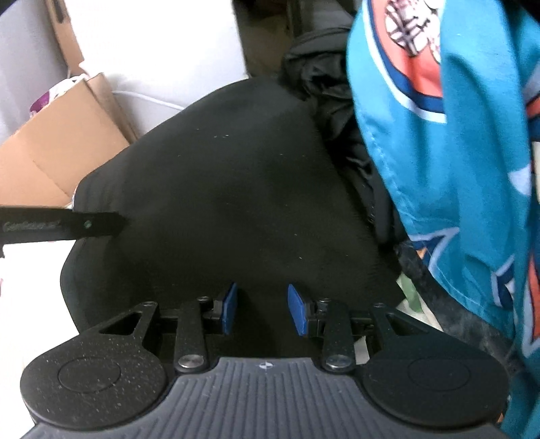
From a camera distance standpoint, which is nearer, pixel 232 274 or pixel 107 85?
pixel 232 274

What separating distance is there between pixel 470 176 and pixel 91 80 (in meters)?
0.442

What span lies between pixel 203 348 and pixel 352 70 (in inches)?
8.14

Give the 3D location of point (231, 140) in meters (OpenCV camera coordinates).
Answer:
(-0.035, -0.082, 0.221)

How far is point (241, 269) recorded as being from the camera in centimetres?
16.9

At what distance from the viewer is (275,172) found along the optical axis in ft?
0.675

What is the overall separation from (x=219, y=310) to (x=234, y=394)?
47 mm

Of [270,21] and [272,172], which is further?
[270,21]

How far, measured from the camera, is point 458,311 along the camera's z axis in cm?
17.3

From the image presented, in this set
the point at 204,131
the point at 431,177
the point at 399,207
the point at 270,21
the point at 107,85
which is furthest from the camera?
the point at 270,21

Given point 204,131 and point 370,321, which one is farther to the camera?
point 204,131

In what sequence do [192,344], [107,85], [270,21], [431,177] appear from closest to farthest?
[192,344], [431,177], [107,85], [270,21]

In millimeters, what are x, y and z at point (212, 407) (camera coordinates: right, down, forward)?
(-12, 37, 41)

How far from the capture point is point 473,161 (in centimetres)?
10.1

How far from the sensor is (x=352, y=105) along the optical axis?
235 mm

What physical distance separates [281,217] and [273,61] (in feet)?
1.599

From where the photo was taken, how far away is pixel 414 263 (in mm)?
205

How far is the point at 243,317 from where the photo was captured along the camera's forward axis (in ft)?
0.447

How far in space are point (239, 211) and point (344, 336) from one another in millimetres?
137

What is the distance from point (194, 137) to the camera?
0.225 m

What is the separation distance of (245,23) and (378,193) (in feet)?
1.846

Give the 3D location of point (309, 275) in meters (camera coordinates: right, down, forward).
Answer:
(0.029, 0.033, 0.172)

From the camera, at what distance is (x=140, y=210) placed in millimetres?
184
